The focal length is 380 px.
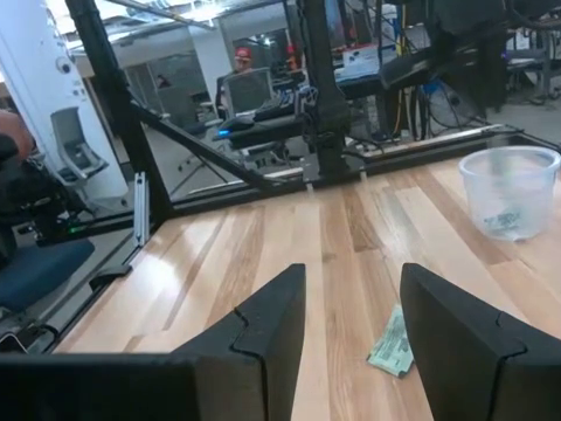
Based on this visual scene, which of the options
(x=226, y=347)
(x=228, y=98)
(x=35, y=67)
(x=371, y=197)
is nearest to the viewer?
(x=226, y=347)

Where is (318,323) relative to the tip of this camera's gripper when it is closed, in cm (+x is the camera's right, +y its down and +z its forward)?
(1.7, 9.2, 26.4)

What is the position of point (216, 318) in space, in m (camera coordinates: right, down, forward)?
(-0.069, 0.119, 0.427)

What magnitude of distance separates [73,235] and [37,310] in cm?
89.5

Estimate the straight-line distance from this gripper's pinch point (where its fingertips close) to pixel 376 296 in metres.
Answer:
0.297

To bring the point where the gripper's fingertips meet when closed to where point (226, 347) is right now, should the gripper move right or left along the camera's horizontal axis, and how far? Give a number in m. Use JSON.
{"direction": "left", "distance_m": 0.030}

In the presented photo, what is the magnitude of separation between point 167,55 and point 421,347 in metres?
4.779

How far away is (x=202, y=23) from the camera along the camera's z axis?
425.1 cm

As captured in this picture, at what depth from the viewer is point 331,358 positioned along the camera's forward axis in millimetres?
325

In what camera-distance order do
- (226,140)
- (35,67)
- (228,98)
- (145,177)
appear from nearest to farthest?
(145,177)
(226,140)
(228,98)
(35,67)

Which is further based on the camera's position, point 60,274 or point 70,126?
point 70,126

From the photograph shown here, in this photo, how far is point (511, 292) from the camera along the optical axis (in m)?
0.336

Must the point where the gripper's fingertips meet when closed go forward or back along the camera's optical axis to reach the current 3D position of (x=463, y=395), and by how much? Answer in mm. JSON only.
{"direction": "back", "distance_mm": 40}

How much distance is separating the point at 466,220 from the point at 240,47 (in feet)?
13.599

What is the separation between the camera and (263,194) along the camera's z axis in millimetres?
760

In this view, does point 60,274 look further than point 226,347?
Yes

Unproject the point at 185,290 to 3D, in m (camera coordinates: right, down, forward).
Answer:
(-0.121, 0.103, 0.501)

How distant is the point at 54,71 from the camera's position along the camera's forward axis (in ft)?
11.989

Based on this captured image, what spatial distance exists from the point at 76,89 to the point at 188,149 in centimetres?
355.7

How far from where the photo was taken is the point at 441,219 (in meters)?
0.497

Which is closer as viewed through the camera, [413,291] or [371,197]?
[413,291]

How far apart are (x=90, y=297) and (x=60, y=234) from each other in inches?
13.16

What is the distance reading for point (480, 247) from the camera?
0.415m

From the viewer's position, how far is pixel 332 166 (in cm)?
72.8

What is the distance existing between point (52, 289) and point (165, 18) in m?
3.589

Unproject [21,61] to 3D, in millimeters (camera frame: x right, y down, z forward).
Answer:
(-2284, -1323, 3593)

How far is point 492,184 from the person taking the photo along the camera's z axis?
0.386 meters
